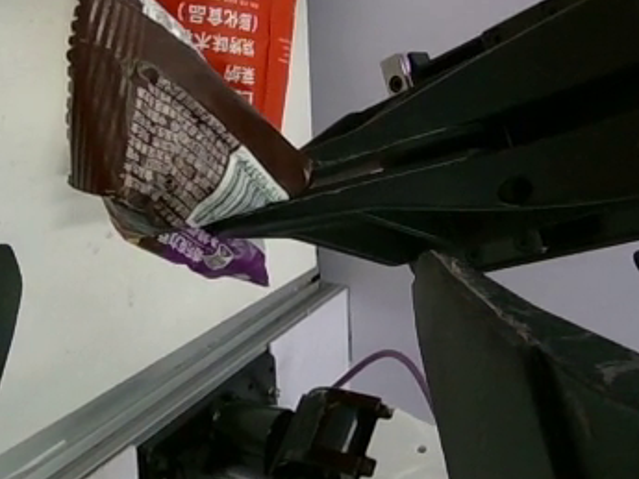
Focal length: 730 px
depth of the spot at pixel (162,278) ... 542 millimeters
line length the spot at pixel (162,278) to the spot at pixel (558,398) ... 479 millimeters
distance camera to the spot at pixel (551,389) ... 88 millimeters
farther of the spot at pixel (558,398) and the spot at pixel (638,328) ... The spot at pixel (638,328)
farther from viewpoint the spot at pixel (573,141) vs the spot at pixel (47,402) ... The spot at pixel (47,402)
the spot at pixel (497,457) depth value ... 106 millimeters
